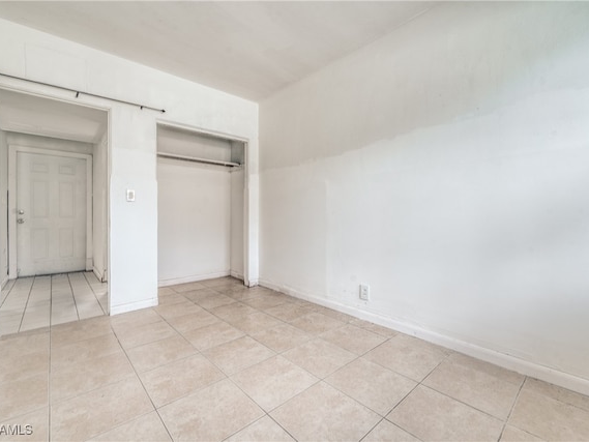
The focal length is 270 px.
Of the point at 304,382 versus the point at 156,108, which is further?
the point at 156,108

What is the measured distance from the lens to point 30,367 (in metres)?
1.89

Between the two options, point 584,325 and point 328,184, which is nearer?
point 584,325

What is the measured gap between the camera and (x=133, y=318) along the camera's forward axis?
2.83 meters

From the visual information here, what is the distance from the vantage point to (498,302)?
197cm

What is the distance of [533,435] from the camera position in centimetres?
135

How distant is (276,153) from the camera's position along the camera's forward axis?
3.85 metres

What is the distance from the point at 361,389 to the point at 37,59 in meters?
3.81

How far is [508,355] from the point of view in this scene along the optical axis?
1.92 m

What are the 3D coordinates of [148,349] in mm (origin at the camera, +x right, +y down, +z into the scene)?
(-1165, 1023, 2180)

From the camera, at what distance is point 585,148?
166 cm

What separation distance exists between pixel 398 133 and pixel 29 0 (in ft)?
10.5

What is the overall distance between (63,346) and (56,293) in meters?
2.00

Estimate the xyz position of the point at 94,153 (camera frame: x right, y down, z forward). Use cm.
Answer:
(-371, -125, 506)

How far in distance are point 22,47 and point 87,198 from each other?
11.0 feet

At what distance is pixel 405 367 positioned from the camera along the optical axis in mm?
1940

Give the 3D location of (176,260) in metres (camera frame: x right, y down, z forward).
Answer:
(-1.83, 0.61, 4.23)

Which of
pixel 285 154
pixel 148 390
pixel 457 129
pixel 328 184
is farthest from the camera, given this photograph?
pixel 285 154

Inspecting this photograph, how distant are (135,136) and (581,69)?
3751mm

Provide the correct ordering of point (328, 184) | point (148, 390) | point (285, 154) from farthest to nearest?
point (285, 154), point (328, 184), point (148, 390)

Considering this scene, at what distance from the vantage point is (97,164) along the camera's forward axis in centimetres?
482

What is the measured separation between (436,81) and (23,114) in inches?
189

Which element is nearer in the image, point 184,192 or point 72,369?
point 72,369
